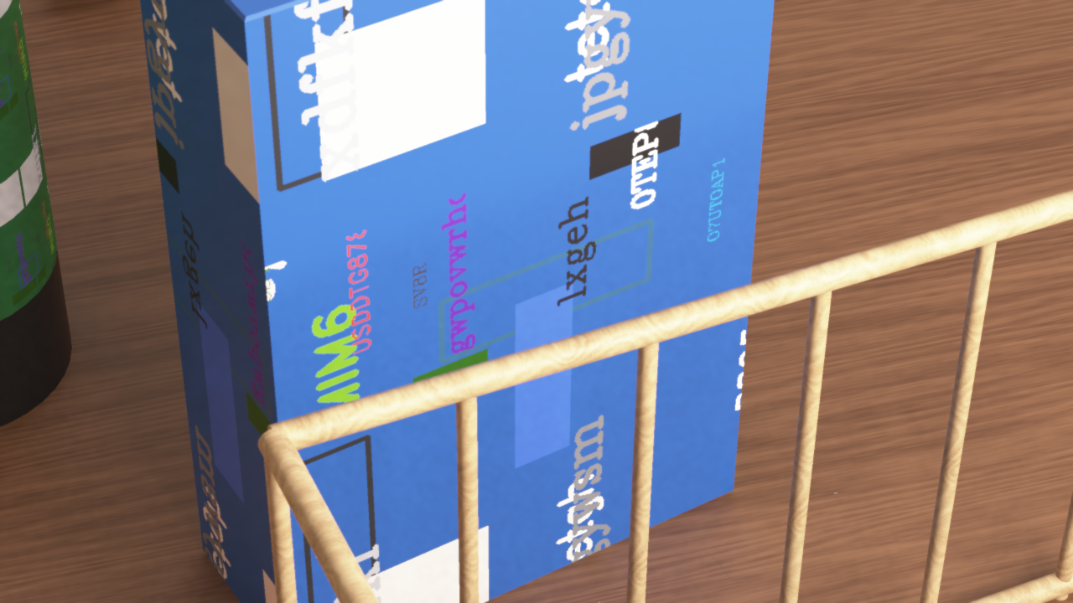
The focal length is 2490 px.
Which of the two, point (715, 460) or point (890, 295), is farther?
point (890, 295)

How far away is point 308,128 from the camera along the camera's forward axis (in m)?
0.57

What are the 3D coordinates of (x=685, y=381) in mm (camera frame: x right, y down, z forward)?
(42, 22, 700)

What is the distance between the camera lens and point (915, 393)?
77.7cm

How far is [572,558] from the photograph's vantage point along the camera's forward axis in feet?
2.36

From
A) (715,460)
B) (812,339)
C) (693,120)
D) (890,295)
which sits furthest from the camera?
(890,295)

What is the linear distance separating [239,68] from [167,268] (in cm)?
27.5

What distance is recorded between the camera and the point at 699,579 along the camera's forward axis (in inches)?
28.20

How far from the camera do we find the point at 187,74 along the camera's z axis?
0.59 metres

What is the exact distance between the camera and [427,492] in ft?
2.19

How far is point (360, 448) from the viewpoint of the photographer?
64.2 centimetres

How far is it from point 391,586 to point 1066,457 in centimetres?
21.6

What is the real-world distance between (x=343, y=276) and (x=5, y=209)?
160 mm

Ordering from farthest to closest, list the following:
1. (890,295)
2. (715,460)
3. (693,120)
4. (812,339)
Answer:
(890,295) > (715,460) > (693,120) > (812,339)

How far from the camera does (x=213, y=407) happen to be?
0.66 m

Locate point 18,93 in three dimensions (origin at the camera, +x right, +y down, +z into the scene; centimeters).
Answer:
(-14.7, -5.9, 70.9)

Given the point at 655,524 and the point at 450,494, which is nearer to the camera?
the point at 450,494

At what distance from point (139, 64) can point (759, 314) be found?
0.841 feet

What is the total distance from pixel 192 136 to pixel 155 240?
237mm

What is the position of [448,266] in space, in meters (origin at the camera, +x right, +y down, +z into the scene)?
(-0.022, -0.009, 0.620)

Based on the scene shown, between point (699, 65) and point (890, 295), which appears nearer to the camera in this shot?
point (699, 65)

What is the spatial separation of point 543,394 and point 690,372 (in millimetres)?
51

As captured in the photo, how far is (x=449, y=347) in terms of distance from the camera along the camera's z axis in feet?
2.09
